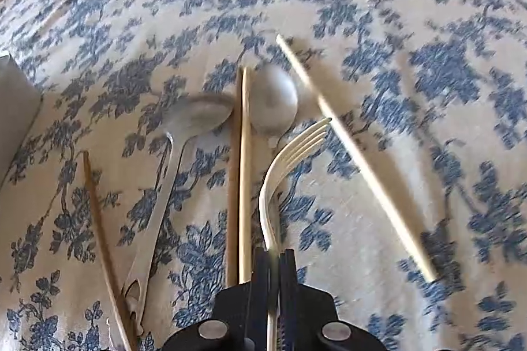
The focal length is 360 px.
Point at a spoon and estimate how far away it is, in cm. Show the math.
Pixel: (275, 97)
Edges: (250, 101), (298, 101)
Apparent size = 298 - 250 = 48 px
Real size ≈ 3.0 cm
Depth = focal length × real size / apparent size = 360 × 3.0 / 48 = 22.5 cm
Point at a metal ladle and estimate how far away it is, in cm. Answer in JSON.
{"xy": [183, 142], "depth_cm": 20.7}
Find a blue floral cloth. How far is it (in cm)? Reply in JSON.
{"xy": [505, 72], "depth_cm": 20.6}
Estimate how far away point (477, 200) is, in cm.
15.9
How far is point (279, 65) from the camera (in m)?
0.234
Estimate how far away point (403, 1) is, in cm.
26.5
